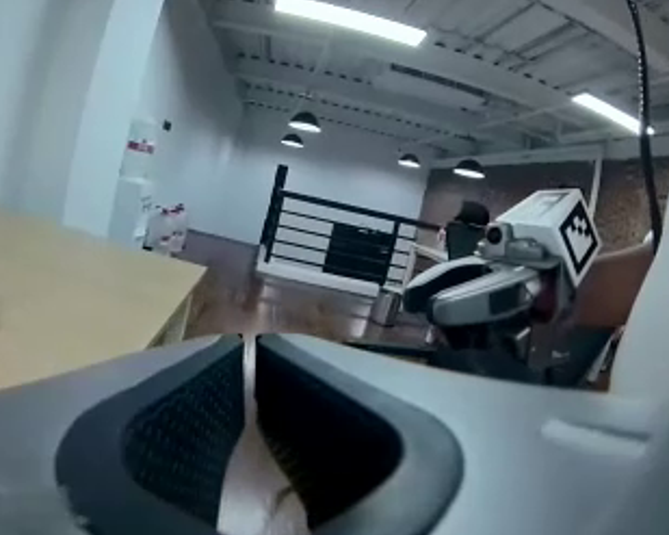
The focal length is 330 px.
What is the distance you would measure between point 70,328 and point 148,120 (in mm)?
1857

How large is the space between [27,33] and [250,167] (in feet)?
10.93

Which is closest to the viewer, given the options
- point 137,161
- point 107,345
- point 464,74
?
point 107,345

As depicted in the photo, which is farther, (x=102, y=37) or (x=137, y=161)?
(x=137, y=161)

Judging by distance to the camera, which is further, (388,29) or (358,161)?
(358,161)

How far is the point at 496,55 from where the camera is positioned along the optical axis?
9.271 feet

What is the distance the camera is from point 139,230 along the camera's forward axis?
6.458 feet

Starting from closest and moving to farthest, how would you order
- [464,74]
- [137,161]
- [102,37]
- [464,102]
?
[102,37] < [137,161] < [464,74] < [464,102]

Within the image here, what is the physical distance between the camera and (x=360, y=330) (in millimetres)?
2848

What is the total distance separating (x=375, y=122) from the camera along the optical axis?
4120mm

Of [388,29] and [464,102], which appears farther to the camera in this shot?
[464,102]

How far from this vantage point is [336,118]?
13.185 feet

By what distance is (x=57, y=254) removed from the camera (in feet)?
2.12

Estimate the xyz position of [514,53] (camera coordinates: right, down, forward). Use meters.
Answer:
(1.874, -1.883, 2.702)

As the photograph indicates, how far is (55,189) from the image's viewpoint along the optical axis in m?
1.06

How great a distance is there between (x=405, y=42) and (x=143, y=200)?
7.244 ft

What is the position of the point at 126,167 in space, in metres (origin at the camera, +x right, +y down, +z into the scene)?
(-1.326, -0.593, 1.754)

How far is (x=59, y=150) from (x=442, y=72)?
11.322ft

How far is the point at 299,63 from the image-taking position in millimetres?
3640

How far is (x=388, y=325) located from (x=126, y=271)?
258.0 centimetres

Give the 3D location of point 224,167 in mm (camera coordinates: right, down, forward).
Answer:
(-1391, -1250, 3904)

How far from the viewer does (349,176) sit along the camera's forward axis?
424.4cm

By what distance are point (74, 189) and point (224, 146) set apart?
115.45 inches
